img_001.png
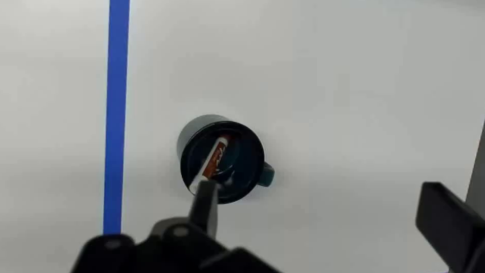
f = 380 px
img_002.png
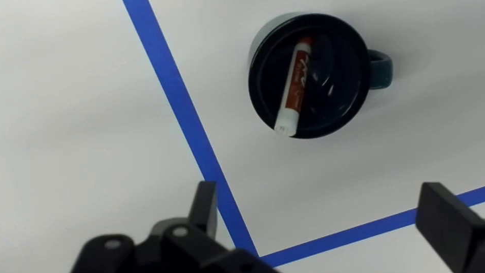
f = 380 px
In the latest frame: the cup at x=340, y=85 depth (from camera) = 13.7 inches
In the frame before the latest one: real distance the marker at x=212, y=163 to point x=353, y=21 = 11.5 inches
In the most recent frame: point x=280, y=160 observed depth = 17.3 inches
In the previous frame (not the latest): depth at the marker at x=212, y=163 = 18.1 inches
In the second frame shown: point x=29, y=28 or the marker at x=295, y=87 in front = The marker at x=295, y=87
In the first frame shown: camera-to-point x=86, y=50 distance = 18.4 inches
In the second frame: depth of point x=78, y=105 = 16.0 inches
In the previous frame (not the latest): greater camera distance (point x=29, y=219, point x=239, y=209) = Point x=239, y=209
